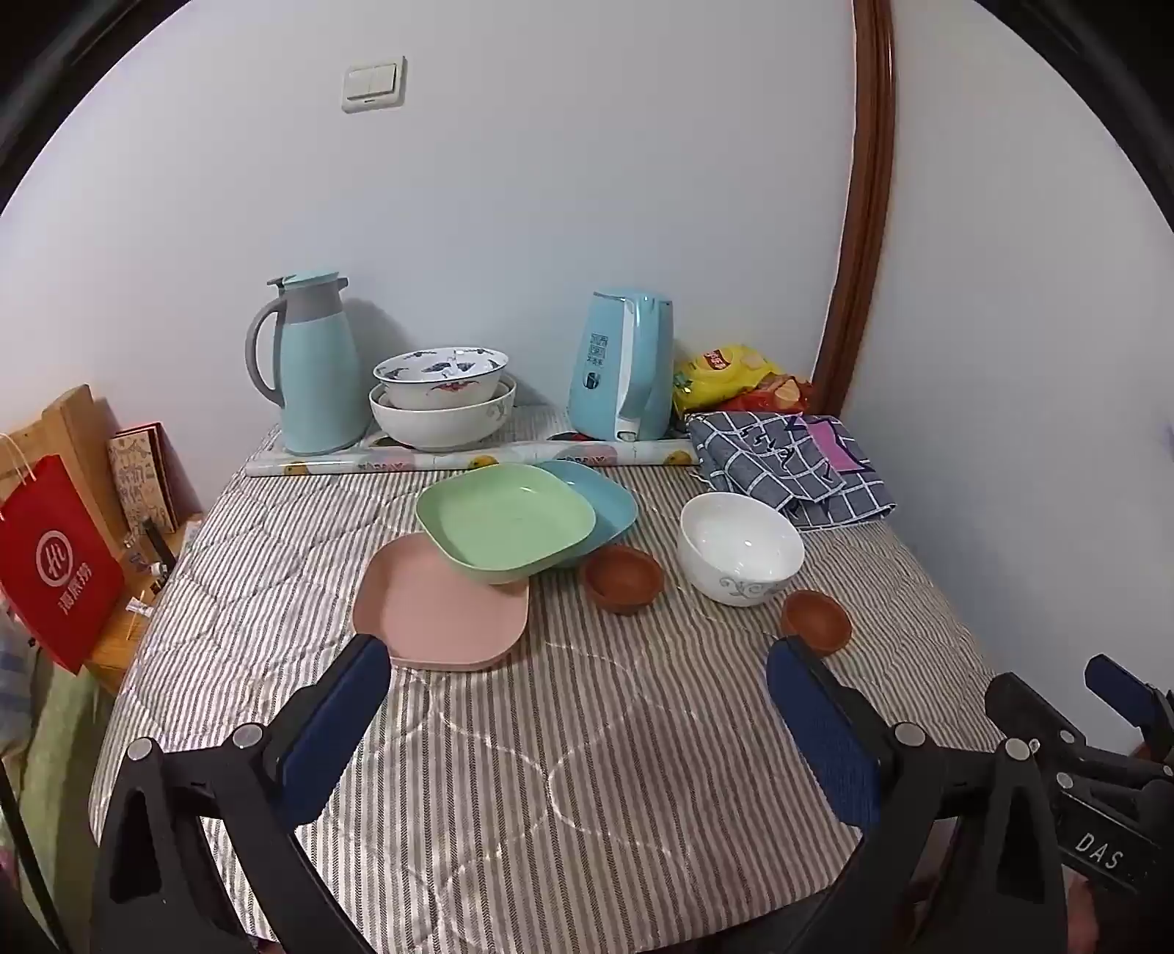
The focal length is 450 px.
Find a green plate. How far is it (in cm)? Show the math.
Location: (503, 521)
Endpoints: (437, 546), (579, 494)
Apparent size = √((579 - 437)² + (546 - 494)²) = 151 px
True size ≈ 13.6 cm
Distance = focal length × true size / apparent size = 450 × 13.6 / 151 = 40.5 cm
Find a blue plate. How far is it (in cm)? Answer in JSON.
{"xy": [613, 501], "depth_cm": 47.7}
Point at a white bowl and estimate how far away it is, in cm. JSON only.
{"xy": [739, 548], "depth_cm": 42.4}
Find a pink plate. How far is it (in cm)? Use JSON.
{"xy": [434, 617], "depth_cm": 35.3}
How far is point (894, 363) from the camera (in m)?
0.596
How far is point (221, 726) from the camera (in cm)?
23.5
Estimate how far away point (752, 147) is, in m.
0.500
